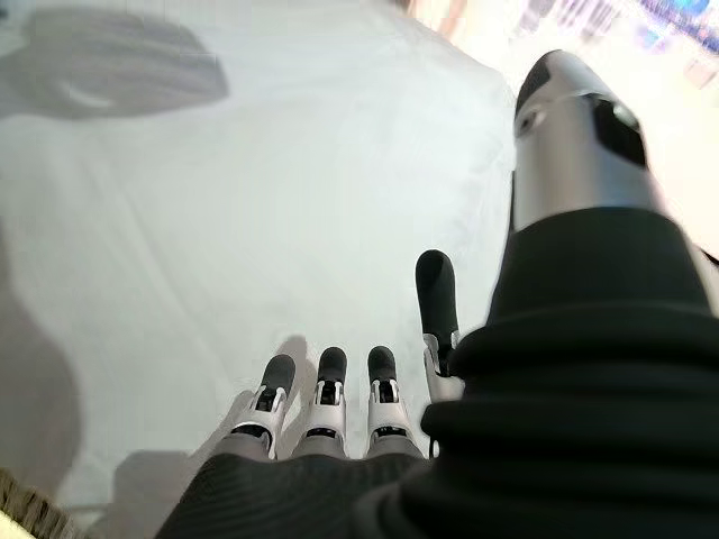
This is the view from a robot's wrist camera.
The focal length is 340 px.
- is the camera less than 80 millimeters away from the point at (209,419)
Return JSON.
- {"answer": false}
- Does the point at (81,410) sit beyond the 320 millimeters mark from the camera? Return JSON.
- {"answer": false}
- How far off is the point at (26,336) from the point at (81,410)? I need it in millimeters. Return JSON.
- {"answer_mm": 43}
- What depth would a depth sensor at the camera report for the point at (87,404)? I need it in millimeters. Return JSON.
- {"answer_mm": 148}
